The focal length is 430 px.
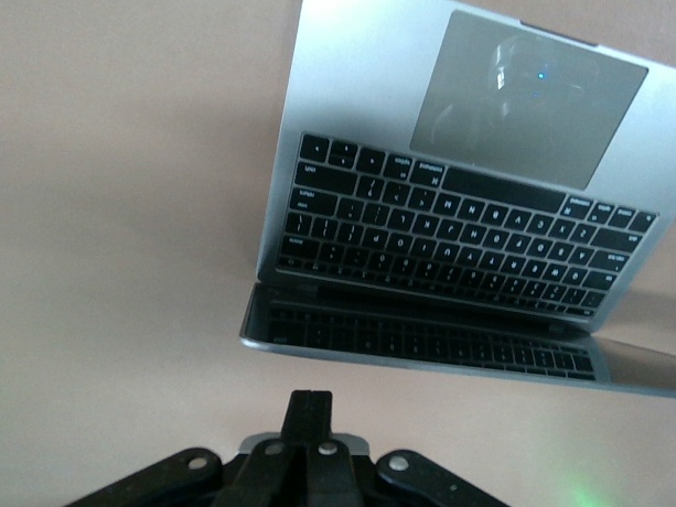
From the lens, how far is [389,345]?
0.946 feet

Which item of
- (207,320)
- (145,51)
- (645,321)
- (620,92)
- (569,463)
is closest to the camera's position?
(145,51)

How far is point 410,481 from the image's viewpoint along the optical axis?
102mm

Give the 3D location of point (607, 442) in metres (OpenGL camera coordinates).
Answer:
(0.295, -0.207, -0.463)

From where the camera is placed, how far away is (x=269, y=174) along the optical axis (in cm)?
29.0

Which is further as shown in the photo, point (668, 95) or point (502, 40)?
point (668, 95)

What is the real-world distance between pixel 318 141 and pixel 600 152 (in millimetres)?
196

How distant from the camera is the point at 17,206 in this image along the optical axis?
0.287 meters

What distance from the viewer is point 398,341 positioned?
0.294 metres

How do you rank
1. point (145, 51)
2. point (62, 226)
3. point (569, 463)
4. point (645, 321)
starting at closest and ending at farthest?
point (145, 51) < point (62, 226) < point (645, 321) < point (569, 463)

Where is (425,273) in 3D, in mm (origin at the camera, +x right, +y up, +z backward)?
(68, -16, -332)

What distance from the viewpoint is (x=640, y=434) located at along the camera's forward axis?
1.511 ft

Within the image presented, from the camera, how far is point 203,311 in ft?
1.115

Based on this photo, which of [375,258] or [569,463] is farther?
[569,463]

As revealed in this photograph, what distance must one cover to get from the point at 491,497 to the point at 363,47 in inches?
9.29

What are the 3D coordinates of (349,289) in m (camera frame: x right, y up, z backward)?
(0.009, -0.028, -0.334)

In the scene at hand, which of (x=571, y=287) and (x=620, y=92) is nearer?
(x=620, y=92)

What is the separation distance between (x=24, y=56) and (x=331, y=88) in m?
0.178

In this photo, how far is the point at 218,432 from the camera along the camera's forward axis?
40.9cm

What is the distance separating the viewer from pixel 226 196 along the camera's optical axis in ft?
0.968

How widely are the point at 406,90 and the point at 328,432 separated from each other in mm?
210

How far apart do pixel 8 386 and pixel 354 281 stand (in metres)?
0.312

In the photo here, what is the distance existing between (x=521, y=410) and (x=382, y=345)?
0.230 m
